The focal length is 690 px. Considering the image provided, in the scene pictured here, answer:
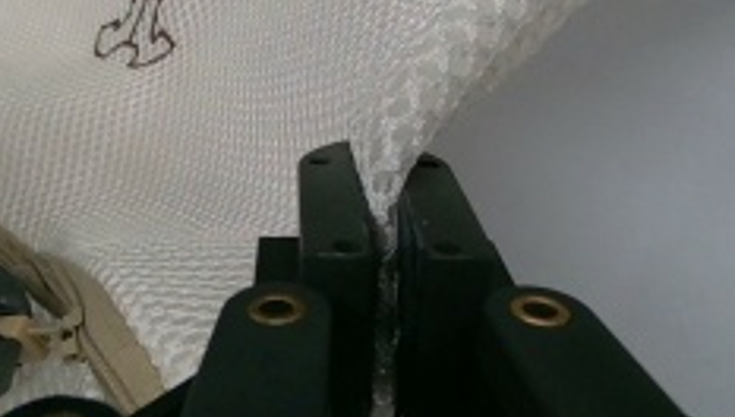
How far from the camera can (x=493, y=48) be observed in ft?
0.356

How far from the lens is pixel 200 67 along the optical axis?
21.5cm

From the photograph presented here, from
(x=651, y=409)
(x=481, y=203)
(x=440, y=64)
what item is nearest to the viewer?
(x=651, y=409)

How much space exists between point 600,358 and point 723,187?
0.132 m

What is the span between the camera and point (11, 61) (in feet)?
0.792

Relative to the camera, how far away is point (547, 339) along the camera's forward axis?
6.9 centimetres

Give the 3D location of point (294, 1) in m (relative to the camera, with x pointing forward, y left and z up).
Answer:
(0.204, 0.022, 0.063)

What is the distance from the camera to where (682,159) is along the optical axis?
0.184 meters

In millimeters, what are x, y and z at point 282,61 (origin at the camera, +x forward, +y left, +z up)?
(200, 25, 44)

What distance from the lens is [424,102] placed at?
4.14 inches

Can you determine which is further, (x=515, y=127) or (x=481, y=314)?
(x=515, y=127)

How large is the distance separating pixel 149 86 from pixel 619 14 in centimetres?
15.0

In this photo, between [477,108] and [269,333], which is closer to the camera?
[269,333]

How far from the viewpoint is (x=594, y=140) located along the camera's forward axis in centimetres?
19.1

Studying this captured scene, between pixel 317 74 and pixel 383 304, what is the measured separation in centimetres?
11.3

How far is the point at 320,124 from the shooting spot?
0.185 m

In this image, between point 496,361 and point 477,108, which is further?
point 477,108

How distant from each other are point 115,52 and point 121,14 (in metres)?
0.019

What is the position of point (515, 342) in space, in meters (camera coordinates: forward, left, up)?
(0.068, -0.014, -0.013)

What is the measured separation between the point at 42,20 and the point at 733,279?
0.242m

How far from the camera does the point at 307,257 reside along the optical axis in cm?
8.1

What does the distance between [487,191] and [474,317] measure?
0.112 metres

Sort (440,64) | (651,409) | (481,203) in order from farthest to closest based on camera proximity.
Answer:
(481,203), (440,64), (651,409)
